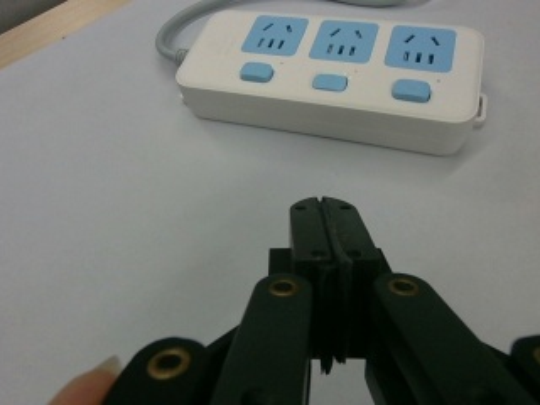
which farther pixel <350, 388> or pixel <235, 299> ... pixel <235, 299>
farther of pixel <333, 259> and pixel <245, 46> ... pixel <245, 46>
the power strip near <338, 71> depth from viewpoint ... 19.6 cm
camera depth of pixel <189, 289> ... 18.2 cm
depth at pixel <105, 262> ... 19.8 cm
pixel <345, 174> camera range ... 19.8 cm
the power strip near <338, 71> / pixel <345, 174> distance ... 5.6 cm
